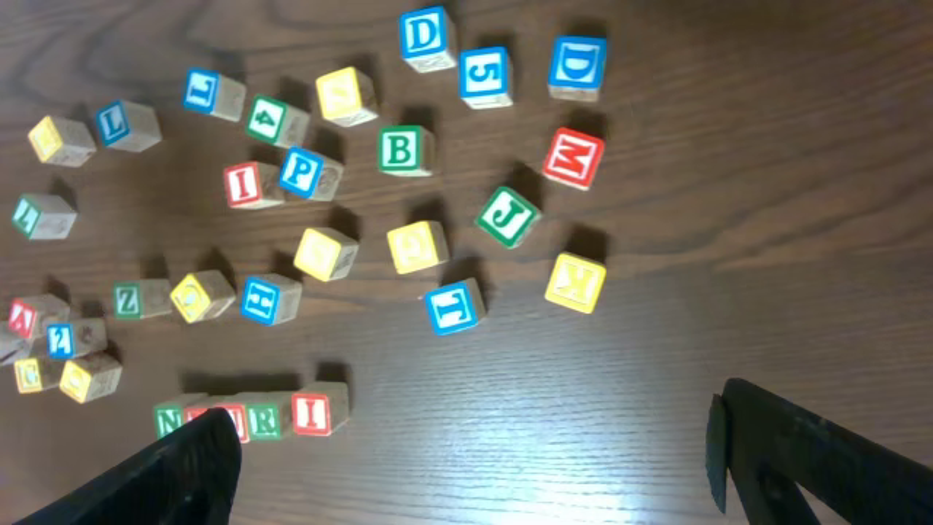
Q: To move the view from the block at pixel (578, 277) over to the yellow-faced cube at pixel (416, 239), should the camera pan right or left? Format: JSON
A: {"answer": "left"}
Q: Nudging the wooden cube at pixel (328, 250) sideways with fingers on its left side in the camera's view: toward the gripper or away from the gripper? Format: JSON
A: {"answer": "toward the gripper"}
Q: When the gripper slides sideways to push the block at pixel (578, 277), which side of the gripper trails, left or right, from the camera's view? Format: JSON
A: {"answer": "left"}
